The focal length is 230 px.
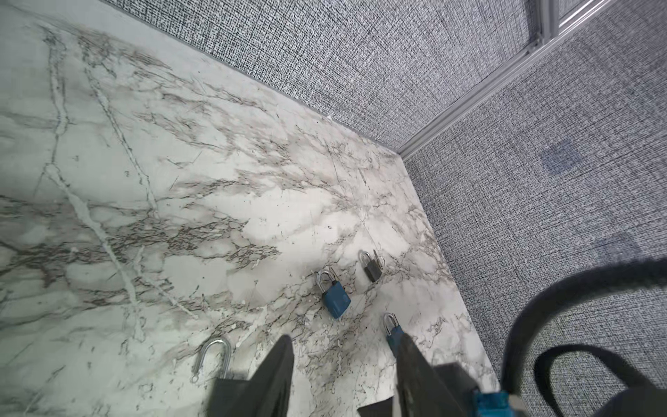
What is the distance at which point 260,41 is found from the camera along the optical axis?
426 millimetres

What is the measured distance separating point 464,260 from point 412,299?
0.34m

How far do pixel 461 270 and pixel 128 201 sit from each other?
78.6 centimetres

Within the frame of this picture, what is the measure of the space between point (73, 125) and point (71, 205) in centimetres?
7.9

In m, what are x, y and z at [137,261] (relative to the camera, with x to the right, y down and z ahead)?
(-0.183, 0.040, 0.206)

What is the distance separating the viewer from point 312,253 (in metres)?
0.35

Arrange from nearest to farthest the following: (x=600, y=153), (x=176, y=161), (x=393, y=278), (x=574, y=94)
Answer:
(x=176, y=161), (x=393, y=278), (x=600, y=153), (x=574, y=94)

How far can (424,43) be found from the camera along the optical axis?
54.4 cm

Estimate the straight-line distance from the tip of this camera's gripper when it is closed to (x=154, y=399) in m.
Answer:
0.18

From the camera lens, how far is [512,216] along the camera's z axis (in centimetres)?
65.1

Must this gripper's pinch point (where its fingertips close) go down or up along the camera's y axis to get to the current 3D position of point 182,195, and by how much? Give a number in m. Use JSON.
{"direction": "up", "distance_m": 0.070}

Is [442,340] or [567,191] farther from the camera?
[567,191]

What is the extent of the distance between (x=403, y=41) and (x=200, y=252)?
56.4cm

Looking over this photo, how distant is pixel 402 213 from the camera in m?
0.63

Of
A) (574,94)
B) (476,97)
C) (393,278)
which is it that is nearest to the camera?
(393,278)

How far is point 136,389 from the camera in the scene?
174 millimetres

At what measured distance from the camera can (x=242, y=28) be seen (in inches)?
15.76

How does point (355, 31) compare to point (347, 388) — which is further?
point (355, 31)

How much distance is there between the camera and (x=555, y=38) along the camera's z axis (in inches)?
23.64

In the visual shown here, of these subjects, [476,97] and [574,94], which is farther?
[476,97]

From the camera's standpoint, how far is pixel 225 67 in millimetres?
395

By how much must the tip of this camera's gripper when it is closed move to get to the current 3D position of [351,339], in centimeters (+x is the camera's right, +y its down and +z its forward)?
(1.2, 11.6, 23.6)

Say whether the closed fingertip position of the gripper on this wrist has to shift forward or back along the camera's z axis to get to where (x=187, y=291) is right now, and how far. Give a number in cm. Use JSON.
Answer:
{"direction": "forward", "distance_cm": 12.8}

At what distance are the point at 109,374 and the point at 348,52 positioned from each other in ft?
1.89

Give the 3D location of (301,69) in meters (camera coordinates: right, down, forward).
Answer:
(-0.089, -0.286, 0.494)

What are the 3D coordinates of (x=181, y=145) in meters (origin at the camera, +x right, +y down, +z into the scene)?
(-0.196, -0.077, 0.281)

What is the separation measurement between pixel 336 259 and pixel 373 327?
115 millimetres
